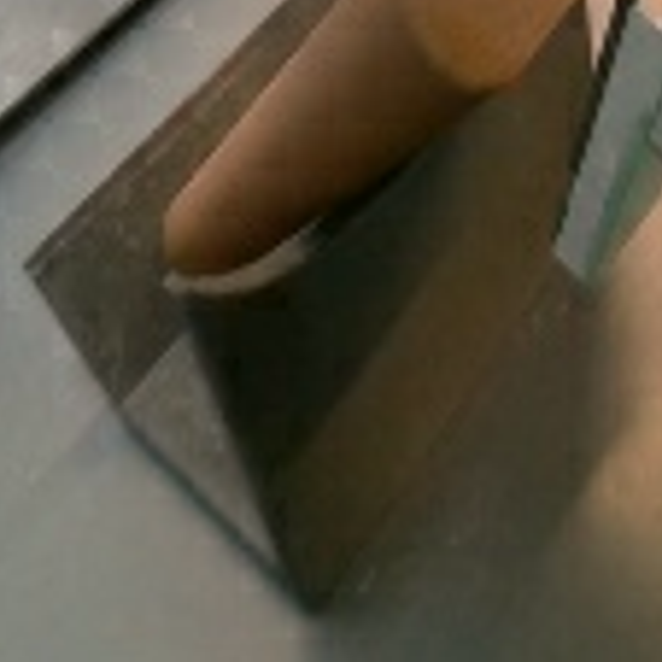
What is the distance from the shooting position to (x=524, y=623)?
0.19m

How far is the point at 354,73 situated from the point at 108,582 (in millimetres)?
131

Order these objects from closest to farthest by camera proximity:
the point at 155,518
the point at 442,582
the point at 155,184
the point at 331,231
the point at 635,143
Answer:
the point at 635,143
the point at 331,231
the point at 442,582
the point at 155,518
the point at 155,184

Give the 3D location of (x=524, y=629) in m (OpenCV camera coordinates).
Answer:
(0.039, 0.045, 0.194)

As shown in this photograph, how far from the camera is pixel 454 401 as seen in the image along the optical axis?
22.6 cm

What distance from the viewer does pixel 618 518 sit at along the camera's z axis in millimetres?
200

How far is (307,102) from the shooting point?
15.9 cm

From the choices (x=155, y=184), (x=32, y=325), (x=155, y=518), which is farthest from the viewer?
(x=32, y=325)

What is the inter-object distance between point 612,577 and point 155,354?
0.13 m

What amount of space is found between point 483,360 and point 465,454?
0.02 meters

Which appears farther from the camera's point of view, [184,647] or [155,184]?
[155,184]

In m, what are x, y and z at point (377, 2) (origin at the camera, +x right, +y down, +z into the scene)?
(0.007, -0.036, 0.132)

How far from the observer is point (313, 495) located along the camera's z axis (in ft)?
0.65

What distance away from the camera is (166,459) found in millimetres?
245

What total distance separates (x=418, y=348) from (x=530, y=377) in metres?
0.03

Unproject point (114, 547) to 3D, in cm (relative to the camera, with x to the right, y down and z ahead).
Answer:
(-5.5, 4.0, 23.7)

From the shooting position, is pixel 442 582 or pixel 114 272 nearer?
pixel 442 582

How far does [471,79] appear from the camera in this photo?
5.05 inches

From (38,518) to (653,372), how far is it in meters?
0.16

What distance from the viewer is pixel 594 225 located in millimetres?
128

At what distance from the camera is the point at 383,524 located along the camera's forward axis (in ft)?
0.71

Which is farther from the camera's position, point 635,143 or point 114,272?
point 114,272

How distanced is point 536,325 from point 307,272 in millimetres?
81
